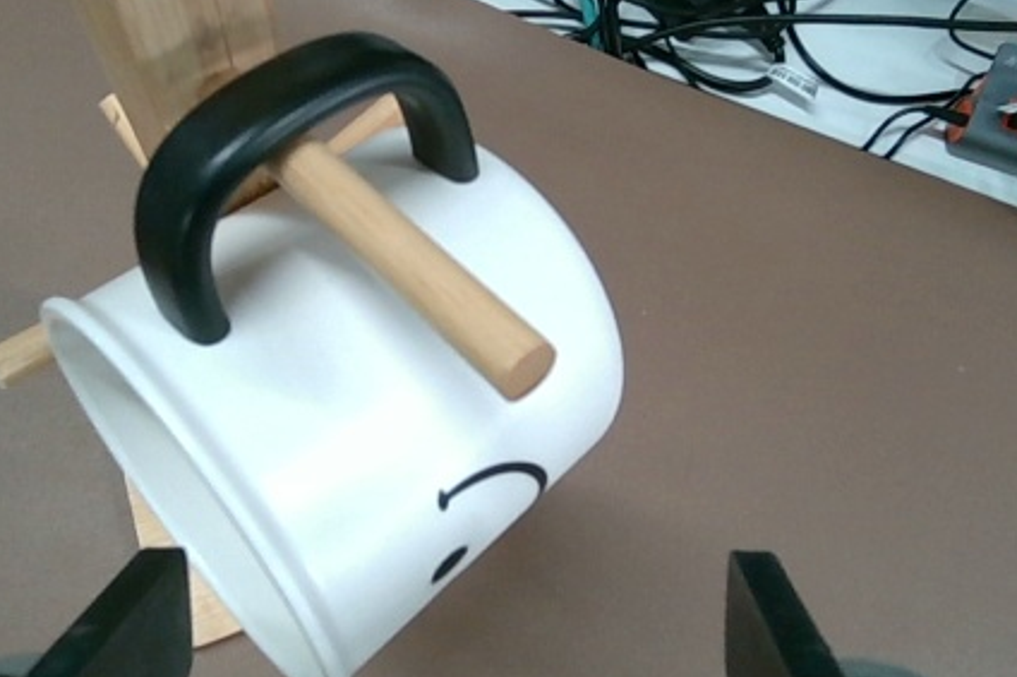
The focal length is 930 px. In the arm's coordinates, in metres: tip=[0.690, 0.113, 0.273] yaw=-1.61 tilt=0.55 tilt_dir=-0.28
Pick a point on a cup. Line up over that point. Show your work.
Cup: pixel (372, 447)
Spot straight below the gripper: (410, 658)
Error right in the picture: about -0.016 m
Error up in the picture: about 0.023 m
Picture right, in the arm's axes = (cos(yaw), sin(yaw)) = (cos(-1.61), sin(-1.61)) = (-0.039, -0.999)
Picture up, in the arm's axes = (-sin(yaw), cos(yaw)) = (0.999, -0.039)
Move = error right * picture right + error up * picture up = -0.016 * (-0.039, -0.999) + 0.023 * (0.999, -0.039) = (0.024, 0.015) m
Goal = tip + move = (0.690, 0.113) + (0.024, 0.015) = (0.714, 0.128) m
Length of the move = sqrt(0.024^2 + 0.015^2) = 0.028 m
Lined up before the move (within 0.02 m)? 0.028 >= 0.02, so no
